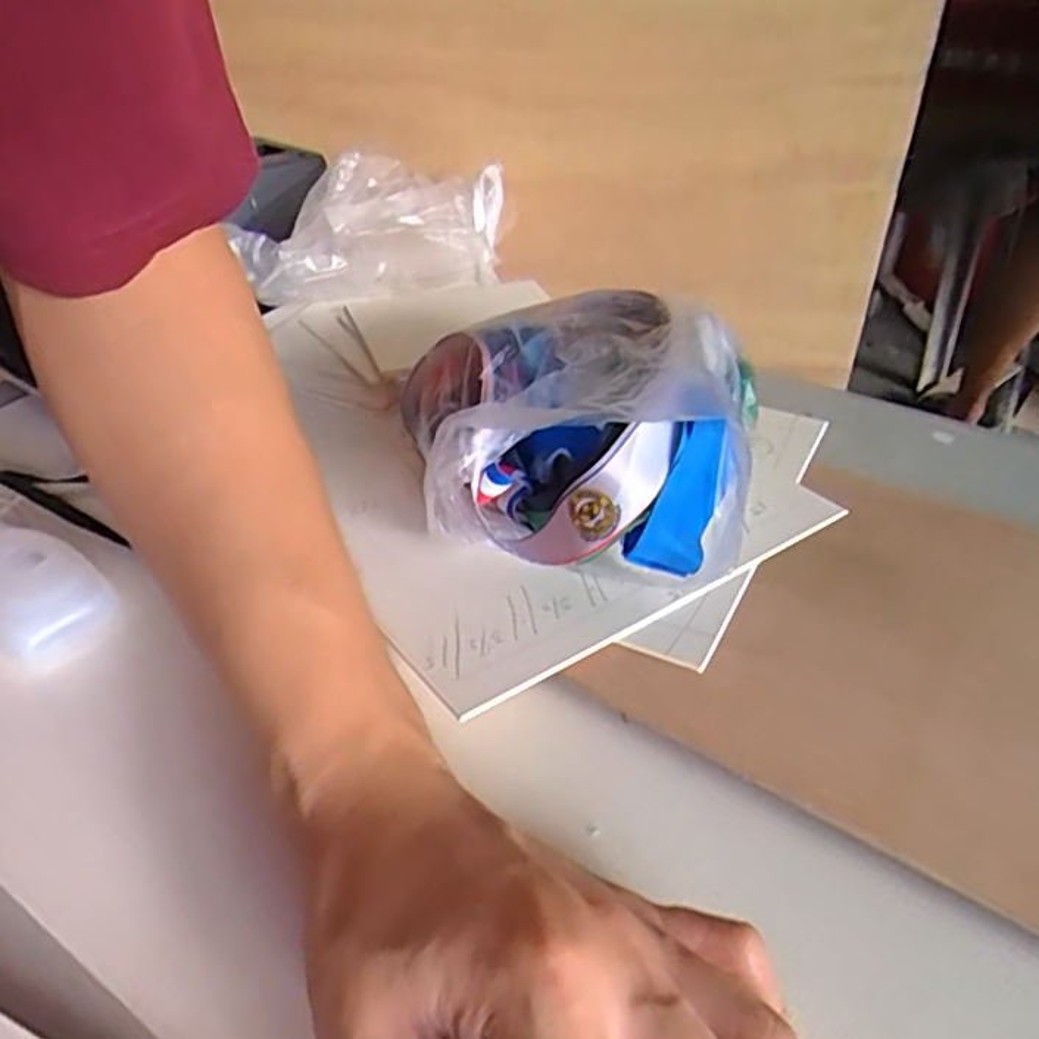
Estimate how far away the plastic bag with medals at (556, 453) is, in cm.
33.4
